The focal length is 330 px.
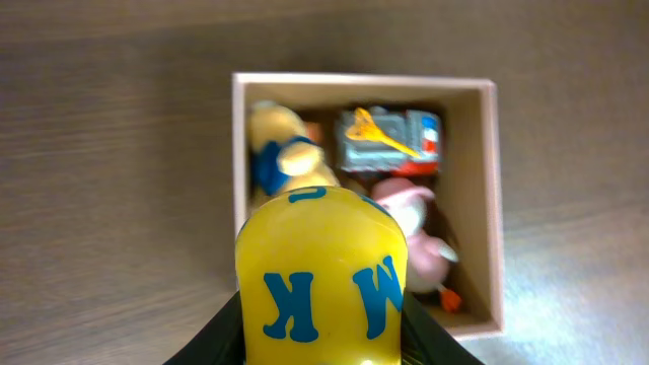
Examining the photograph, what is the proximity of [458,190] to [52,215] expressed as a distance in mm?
357

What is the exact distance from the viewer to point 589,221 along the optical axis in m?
0.370

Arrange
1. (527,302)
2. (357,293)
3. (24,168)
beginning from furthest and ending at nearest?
(527,302) > (24,168) > (357,293)

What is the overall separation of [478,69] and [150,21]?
0.336 m

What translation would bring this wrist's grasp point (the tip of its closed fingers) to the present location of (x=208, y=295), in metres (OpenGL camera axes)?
(-0.108, -0.070, -0.209)

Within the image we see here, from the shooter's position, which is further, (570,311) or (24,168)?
(570,311)

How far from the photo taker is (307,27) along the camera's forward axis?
33.0 cm

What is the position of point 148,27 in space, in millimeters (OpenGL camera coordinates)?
(-167, 146, -307)

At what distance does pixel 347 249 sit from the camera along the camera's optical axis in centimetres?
7.3

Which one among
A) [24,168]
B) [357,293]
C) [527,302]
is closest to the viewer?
[357,293]

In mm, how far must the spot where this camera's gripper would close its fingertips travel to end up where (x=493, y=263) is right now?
194

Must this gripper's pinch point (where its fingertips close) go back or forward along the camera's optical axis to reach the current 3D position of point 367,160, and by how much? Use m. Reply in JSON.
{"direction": "forward", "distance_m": 0.173}

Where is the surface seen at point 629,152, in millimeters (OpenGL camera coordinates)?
(355, 36, -381)

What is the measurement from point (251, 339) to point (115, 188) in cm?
28.7

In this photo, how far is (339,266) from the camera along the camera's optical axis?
0.071m

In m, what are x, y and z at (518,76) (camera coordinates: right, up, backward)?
(0.214, 0.119, -0.363)

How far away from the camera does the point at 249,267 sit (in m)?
0.074

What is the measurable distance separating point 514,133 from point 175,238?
0.366 meters

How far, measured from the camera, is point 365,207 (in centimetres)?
8.1

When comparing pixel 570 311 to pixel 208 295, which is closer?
pixel 208 295

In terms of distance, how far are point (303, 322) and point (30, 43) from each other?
0.374 metres

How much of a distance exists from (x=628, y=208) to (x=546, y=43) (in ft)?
0.702

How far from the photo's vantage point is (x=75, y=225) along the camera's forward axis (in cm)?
29.0

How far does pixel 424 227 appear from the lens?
1.075 feet

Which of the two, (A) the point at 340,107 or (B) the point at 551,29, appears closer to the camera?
(A) the point at 340,107

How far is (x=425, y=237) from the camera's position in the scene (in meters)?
0.289

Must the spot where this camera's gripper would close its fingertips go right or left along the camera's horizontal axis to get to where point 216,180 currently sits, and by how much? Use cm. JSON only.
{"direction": "left", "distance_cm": 10.2}
